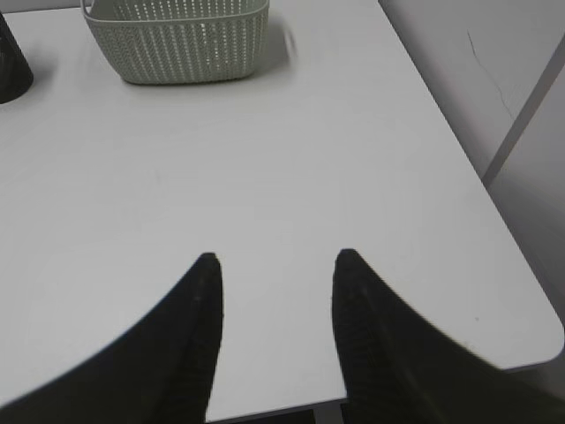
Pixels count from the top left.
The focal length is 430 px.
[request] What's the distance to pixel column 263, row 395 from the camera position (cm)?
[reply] 30.5 cm
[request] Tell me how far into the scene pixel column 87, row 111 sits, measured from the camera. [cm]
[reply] 48.0 cm
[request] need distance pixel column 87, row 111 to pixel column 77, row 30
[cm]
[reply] 16.6 cm
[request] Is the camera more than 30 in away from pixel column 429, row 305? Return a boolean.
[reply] False
